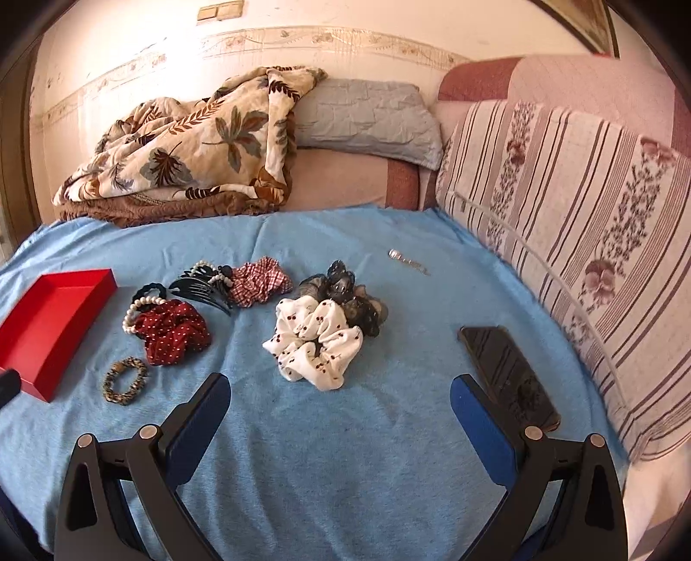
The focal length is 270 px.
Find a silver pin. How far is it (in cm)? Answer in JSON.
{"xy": [408, 261], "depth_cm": 43.2}
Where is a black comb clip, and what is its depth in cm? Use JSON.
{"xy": [201, 289], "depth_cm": 30.4}
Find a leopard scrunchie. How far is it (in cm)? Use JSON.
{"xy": [125, 381], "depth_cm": 20.1}
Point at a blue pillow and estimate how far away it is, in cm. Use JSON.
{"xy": [367, 121], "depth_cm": 51.7}
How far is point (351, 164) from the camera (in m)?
0.595
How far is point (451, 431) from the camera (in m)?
0.197
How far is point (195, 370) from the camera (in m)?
0.233
